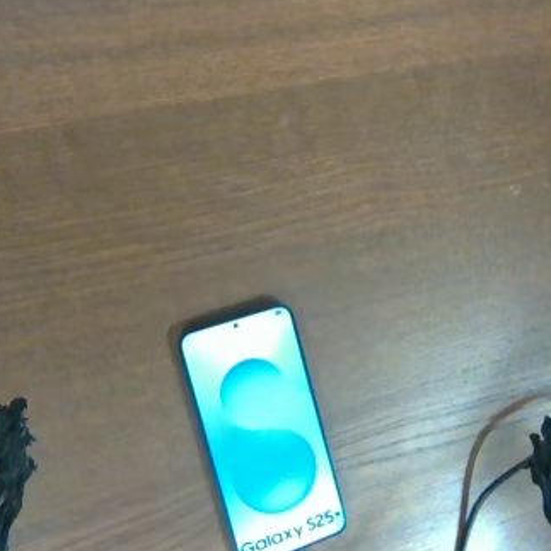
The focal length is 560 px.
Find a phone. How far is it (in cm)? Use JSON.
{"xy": [255, 405], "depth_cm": 35.1}
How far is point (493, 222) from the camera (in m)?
0.409
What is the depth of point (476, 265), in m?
0.404
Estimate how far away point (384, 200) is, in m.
0.388
